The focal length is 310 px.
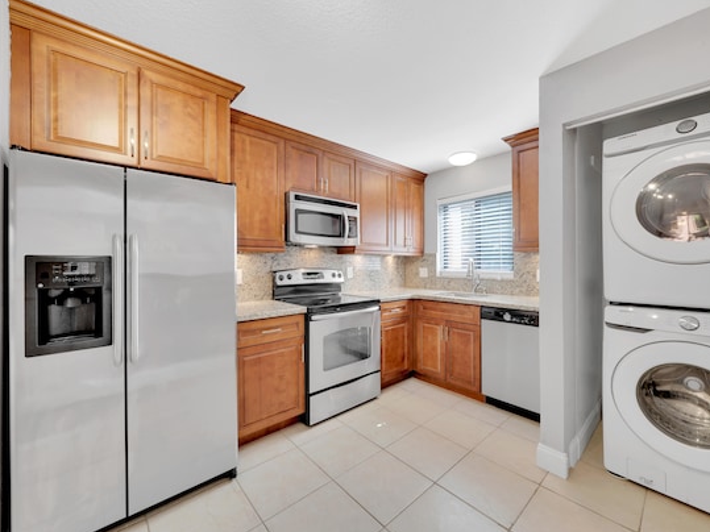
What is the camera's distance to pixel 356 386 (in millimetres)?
2667

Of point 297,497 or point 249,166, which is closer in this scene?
point 297,497

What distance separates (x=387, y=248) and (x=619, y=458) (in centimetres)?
251

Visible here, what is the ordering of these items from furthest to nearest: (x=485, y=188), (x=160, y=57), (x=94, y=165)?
(x=485, y=188)
(x=160, y=57)
(x=94, y=165)

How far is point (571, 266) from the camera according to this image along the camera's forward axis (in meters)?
1.83

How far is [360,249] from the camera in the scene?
10.7 feet

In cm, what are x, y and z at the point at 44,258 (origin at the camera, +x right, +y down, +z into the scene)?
(-129, -3, 137)

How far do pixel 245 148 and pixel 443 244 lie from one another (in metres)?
2.46

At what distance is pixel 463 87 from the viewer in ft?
6.56

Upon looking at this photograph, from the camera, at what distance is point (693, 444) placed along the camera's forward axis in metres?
1.42

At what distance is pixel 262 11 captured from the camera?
1433 millimetres

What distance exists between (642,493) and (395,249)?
2683 mm

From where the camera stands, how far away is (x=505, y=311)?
2.50 meters

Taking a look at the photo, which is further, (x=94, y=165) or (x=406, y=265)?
(x=406, y=265)

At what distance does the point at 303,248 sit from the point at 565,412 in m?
2.46

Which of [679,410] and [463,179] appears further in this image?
[463,179]

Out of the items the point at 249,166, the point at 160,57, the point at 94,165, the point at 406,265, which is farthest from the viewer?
the point at 406,265

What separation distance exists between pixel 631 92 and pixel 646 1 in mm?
376

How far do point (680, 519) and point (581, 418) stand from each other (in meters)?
0.62

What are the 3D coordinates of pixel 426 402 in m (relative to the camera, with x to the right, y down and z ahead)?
(0.65, 1.23, 2.75)

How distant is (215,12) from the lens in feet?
4.76

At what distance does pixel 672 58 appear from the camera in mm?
1404

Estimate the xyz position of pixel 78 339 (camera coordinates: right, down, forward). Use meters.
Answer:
(-1.23, 0.33, 1.45)
